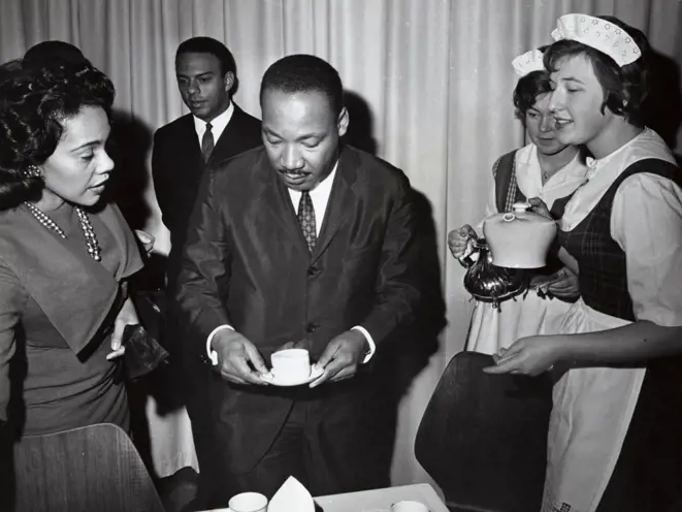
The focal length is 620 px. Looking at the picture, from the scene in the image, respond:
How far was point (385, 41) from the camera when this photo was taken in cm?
305

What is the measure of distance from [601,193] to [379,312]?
73cm

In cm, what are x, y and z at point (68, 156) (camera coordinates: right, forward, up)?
(-70, 160, 26)

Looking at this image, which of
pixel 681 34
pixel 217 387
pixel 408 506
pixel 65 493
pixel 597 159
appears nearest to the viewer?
pixel 408 506

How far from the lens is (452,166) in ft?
10.4

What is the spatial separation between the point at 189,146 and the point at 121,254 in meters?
1.40

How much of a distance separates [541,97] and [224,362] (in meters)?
1.64

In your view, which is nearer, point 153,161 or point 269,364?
point 269,364

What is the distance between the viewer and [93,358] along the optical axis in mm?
1721

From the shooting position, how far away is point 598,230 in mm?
1648

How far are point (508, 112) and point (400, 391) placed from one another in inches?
61.4

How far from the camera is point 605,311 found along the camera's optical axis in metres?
1.72

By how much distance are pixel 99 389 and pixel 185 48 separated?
74.5 inches

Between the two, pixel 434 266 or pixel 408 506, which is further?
pixel 434 266

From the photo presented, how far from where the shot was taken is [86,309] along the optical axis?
1620 mm

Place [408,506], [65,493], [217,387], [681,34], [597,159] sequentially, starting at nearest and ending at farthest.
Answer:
[408,506] < [65,493] < [597,159] < [217,387] < [681,34]

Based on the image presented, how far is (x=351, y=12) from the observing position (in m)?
3.05

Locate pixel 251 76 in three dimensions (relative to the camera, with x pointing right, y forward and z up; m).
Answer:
(-0.45, 3.11, 0.89)

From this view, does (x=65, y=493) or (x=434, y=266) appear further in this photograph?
(x=434, y=266)

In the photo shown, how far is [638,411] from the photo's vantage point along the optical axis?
1681 mm

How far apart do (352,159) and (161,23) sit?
174cm

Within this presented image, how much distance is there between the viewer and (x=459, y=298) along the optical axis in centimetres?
331

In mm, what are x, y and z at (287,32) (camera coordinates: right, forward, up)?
(-264, 3075, 1100)
